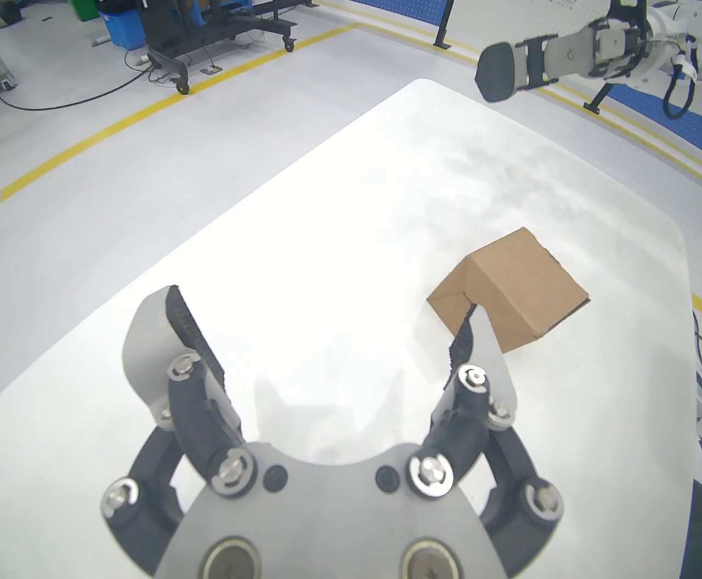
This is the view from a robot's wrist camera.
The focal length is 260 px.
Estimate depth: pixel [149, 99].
1504 mm.
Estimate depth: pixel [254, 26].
1844 mm.
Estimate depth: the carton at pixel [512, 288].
202 mm.
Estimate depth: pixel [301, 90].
1675 mm.
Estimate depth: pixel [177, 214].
1091 mm.
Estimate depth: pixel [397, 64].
2013 mm.
